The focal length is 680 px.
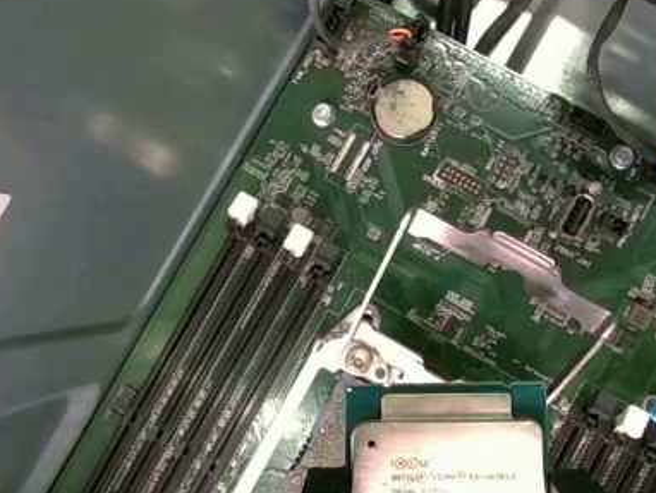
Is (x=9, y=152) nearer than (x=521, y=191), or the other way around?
(x=9, y=152)

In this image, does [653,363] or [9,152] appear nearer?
[9,152]

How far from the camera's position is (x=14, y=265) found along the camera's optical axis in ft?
0.49

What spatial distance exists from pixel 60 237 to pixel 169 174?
0.04 metres

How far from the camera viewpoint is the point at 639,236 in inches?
8.43

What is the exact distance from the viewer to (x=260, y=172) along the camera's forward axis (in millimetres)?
233

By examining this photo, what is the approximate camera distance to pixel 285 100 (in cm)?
23.2

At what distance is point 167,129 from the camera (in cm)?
17.9

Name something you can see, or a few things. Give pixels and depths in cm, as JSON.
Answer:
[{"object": "cpu cover", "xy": [519, 260], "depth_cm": 21.8}]

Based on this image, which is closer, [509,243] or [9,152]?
[9,152]

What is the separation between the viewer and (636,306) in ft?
0.70

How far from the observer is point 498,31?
0.24 m

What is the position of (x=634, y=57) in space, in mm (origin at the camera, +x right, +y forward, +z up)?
(109, 229, 67)

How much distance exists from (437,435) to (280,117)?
0.408 ft

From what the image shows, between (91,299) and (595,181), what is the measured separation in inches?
6.21

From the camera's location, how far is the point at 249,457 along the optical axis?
22.9cm

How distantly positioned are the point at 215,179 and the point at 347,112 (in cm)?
4.9

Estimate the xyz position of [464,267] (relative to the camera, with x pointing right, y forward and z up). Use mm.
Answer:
(45, 222, -7)
